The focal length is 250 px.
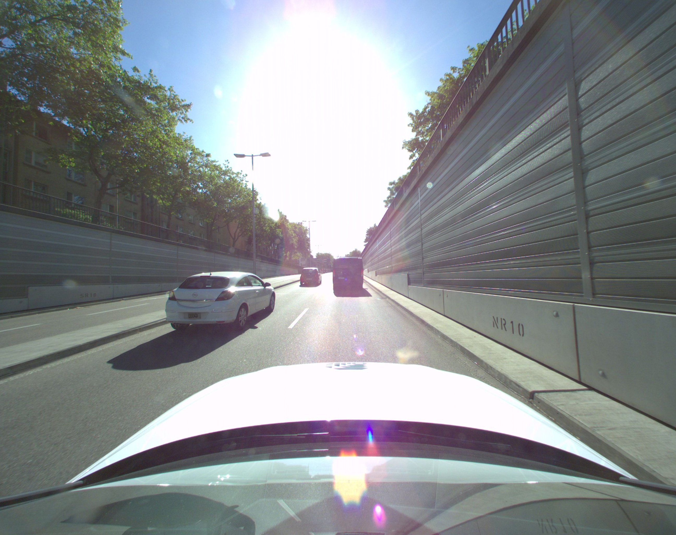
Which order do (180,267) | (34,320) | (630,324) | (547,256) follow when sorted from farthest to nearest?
(180,267) > (34,320) > (547,256) > (630,324)

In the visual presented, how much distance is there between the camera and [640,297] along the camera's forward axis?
7.58 ft

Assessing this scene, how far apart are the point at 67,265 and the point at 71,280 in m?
0.81

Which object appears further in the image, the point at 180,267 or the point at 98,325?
the point at 180,267

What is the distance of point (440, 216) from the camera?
7095 millimetres

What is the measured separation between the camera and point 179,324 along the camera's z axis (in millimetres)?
5115

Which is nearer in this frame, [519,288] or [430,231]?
[519,288]

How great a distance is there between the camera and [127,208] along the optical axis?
3288cm

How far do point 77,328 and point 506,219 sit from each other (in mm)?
10726

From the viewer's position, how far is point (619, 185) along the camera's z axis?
2472mm

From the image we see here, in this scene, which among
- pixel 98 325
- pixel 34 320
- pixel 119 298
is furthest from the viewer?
pixel 119 298

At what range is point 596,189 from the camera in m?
2.70

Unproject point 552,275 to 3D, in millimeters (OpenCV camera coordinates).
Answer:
(2744, 125, 3304)

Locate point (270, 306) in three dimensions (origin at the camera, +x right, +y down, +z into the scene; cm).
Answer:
(-249, 138, 870)

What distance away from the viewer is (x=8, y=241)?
10609mm

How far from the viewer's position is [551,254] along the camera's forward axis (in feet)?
10.9

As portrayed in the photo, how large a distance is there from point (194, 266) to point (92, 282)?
954 centimetres

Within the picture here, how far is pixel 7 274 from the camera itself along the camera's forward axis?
34.6ft

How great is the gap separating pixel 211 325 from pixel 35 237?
13.2m

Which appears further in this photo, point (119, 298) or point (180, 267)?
point (180, 267)

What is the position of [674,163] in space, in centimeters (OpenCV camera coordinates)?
(271, -83, 206)

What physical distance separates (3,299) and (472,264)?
1752 cm

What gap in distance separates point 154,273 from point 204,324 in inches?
686
